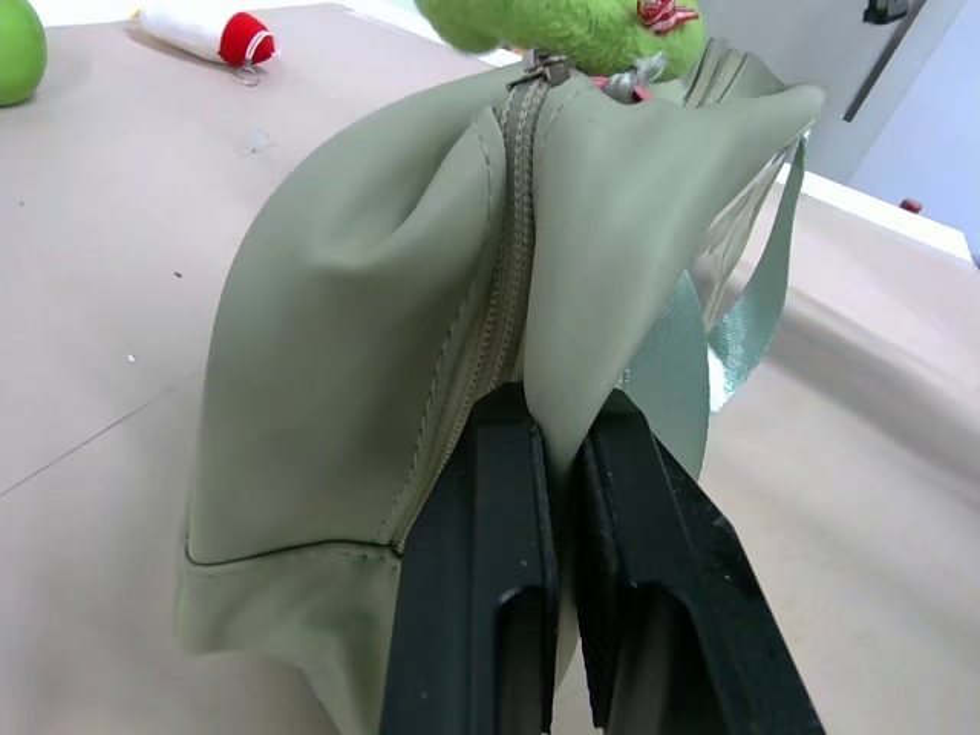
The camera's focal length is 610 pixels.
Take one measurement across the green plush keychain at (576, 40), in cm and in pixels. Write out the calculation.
Physical span ≈ 6.4 cm
Edge pixels: (446, 40), (703, 40)
Span in pixels = 703 - 446 = 257 px
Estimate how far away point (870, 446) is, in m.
0.315
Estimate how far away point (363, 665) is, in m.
0.116
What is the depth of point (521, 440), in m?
0.072
